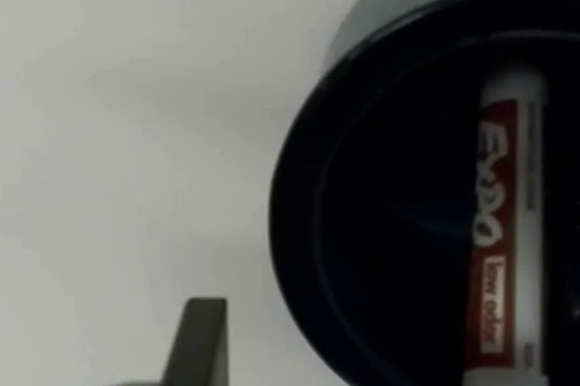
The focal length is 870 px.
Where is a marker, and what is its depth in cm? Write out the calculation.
Location: (509, 243)
Opposite edges: (469, 267), (542, 266)
Span in pixels = √((542 - 469)² + (267 - 266)²) = 73 px
True span ≈ 1.5 cm
Depth = focal length · true span / span in pixels = 870 · 1.5 / 73 = 17.9 cm
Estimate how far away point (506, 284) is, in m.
0.185
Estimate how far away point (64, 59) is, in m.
0.264
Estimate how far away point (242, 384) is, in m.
0.313
